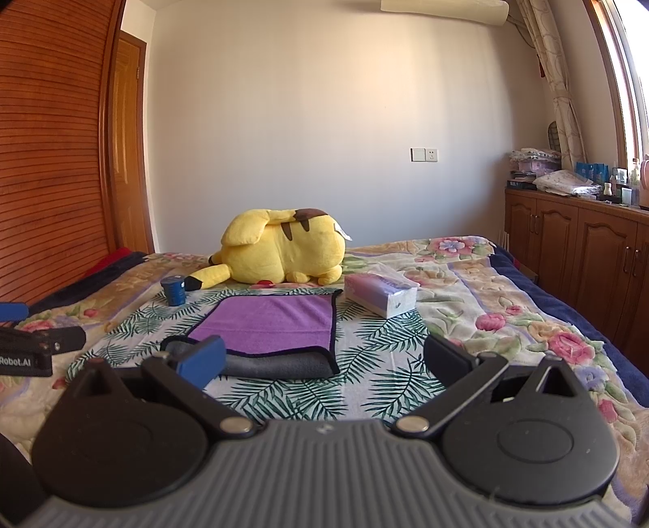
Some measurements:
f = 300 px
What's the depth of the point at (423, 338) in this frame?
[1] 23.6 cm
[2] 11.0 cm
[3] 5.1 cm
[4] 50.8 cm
[4]
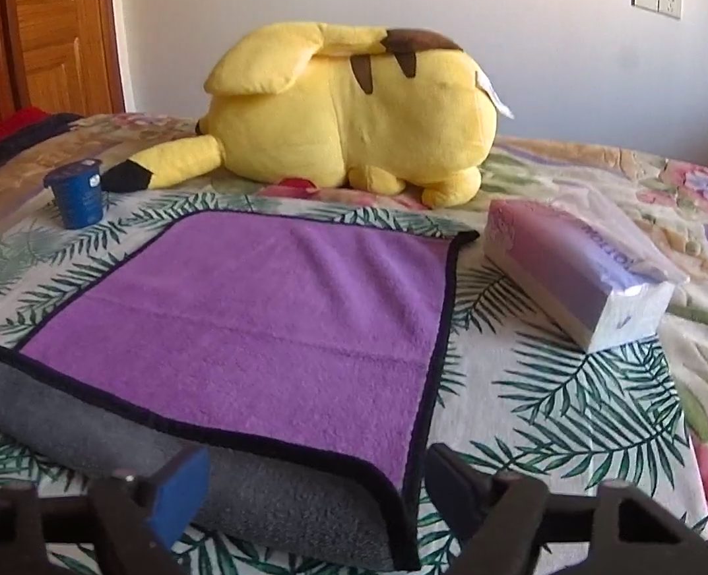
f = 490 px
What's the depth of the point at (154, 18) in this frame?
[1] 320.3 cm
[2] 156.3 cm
[2]
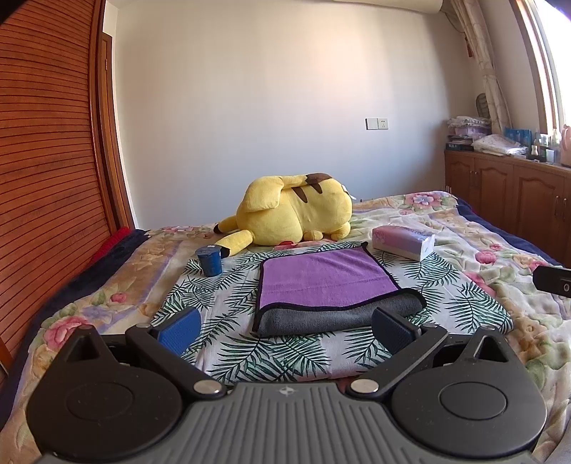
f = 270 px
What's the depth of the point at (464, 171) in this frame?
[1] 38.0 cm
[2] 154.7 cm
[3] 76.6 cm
[2]
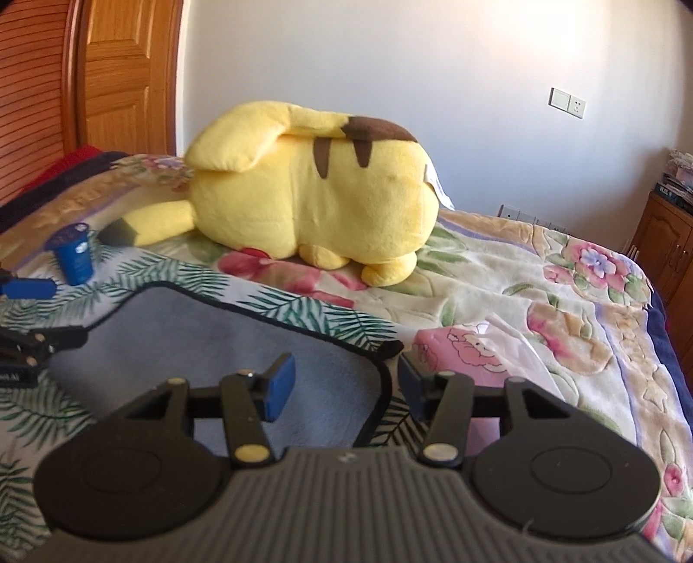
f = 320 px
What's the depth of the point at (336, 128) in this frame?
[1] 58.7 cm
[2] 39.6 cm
[2]
